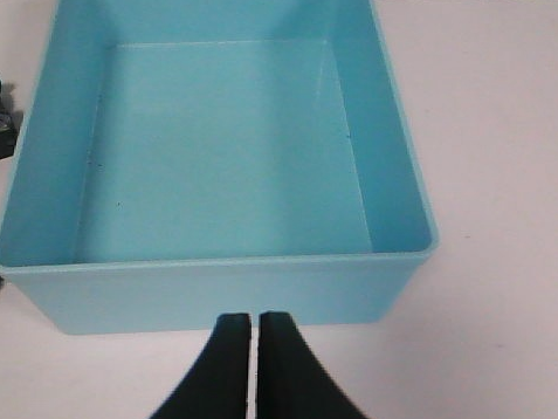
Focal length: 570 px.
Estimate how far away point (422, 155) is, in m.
0.482
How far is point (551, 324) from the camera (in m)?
0.400
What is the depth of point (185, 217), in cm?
43.9
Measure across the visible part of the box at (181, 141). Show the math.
Physical size ≈ 23.5 cm
Edges: (20, 141), (408, 141)
Apparent size = 408 - 20 = 388 px
